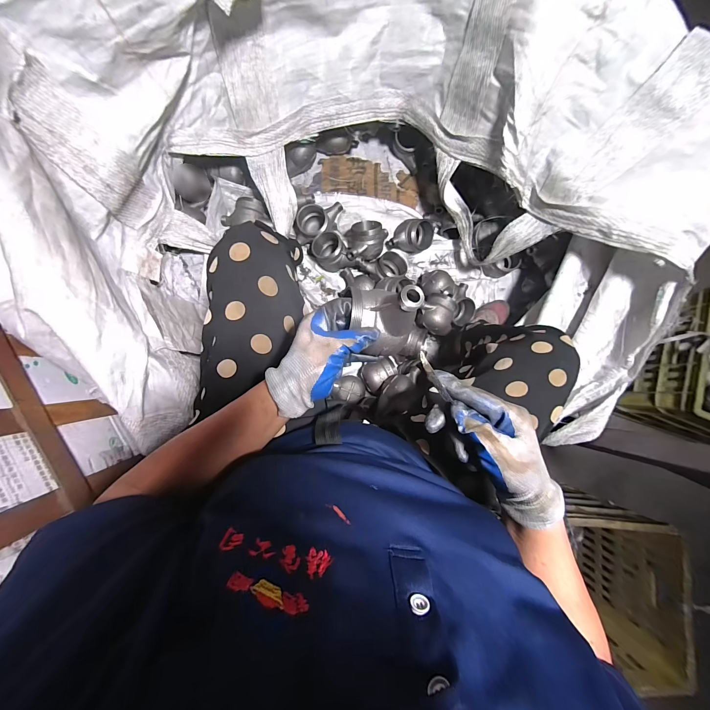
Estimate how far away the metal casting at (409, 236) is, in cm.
82.8
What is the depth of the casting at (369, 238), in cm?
79.8
